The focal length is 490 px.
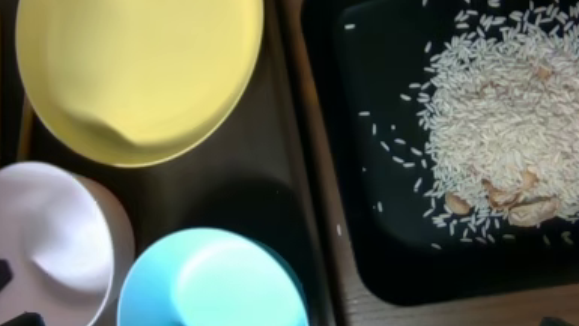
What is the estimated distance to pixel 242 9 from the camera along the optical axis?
12.51 inches

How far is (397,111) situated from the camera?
295mm

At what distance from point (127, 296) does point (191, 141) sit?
105 millimetres

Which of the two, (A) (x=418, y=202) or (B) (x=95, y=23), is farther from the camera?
(B) (x=95, y=23)

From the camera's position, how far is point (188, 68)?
330mm

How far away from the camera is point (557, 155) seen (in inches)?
10.57

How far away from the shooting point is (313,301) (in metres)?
0.31

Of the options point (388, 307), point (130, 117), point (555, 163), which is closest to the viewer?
point (555, 163)

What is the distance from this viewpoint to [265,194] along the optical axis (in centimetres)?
31.7

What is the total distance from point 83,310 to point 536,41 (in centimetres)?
33.8

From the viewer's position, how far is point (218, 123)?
0.992ft

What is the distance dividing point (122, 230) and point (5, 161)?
0.405 ft

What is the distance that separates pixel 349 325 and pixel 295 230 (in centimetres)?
6.8

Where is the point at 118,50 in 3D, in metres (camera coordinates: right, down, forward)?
(-0.121, -0.079, 0.345)

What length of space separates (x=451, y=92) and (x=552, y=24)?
0.207 ft

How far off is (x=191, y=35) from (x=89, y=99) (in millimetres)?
91

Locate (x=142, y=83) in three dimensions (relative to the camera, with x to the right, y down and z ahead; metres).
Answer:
(-0.102, -0.055, 0.340)

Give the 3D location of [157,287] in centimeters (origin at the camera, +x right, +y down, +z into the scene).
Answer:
(-8.5, 8.1, 31.1)

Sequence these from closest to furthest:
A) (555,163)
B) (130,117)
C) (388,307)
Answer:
(555,163)
(388,307)
(130,117)

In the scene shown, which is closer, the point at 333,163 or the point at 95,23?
the point at 333,163

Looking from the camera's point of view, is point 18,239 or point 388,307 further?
point 18,239

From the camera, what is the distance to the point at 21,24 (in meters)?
0.35

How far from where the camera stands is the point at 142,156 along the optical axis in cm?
33.0
